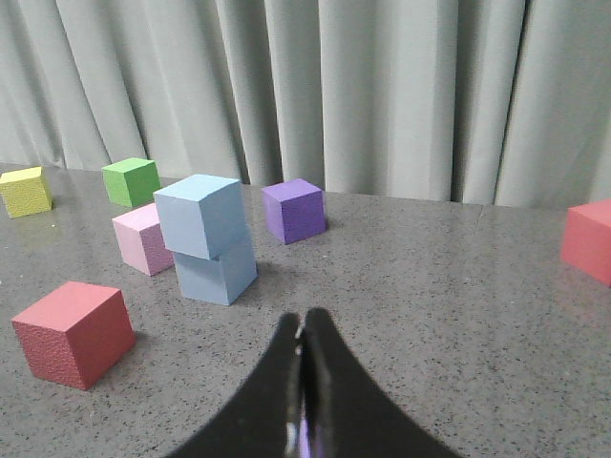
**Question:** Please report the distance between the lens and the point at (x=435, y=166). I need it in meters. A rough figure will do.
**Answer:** roughly 0.66 meters

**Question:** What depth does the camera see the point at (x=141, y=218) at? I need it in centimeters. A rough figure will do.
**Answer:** roughly 56 centimeters

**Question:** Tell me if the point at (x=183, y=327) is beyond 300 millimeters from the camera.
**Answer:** yes

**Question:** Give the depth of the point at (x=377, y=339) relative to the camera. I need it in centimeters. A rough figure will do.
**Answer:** roughly 42 centimeters

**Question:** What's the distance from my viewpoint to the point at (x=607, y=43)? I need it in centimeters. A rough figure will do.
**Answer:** roughly 55 centimeters

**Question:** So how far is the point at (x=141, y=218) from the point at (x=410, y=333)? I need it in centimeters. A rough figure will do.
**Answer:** roughly 33 centimeters

